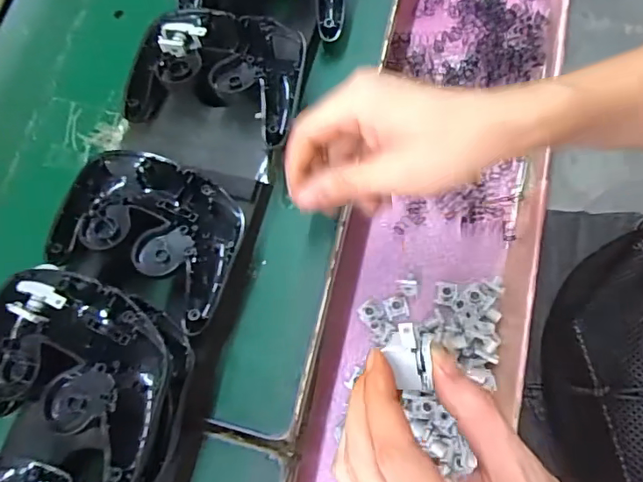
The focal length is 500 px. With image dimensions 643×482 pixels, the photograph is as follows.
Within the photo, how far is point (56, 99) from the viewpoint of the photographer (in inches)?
18.50

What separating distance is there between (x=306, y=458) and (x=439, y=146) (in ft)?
0.959

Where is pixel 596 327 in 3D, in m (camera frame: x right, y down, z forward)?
(0.218, 0.069, 0.399)

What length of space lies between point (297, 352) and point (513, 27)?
38.5 centimetres

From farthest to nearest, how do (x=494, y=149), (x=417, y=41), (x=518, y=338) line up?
(x=417, y=41) > (x=518, y=338) > (x=494, y=149)

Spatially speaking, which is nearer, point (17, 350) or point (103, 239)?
point (17, 350)

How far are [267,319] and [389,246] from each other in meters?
0.148

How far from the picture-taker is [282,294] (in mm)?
381

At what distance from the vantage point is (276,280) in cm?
38.3

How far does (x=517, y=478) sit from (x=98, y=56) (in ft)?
1.619

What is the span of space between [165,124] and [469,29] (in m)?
0.322

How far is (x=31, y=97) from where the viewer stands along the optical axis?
47.6 cm

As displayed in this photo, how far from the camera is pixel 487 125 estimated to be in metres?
0.287

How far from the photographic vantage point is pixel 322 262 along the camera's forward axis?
1.271 ft

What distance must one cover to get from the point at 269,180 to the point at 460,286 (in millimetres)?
198

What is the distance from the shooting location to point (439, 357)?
0.242 metres

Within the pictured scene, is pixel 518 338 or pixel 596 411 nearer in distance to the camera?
pixel 596 411

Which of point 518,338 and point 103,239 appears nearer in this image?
point 103,239

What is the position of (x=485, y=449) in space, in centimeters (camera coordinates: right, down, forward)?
(7.3, 9.3, 22.4)

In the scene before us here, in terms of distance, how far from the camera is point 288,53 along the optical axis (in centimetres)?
40.2

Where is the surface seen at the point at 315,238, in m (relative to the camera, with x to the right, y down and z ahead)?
(-0.005, -0.002, 0.389)

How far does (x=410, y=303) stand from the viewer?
0.454 m

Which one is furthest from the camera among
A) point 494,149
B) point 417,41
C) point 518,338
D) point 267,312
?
point 417,41
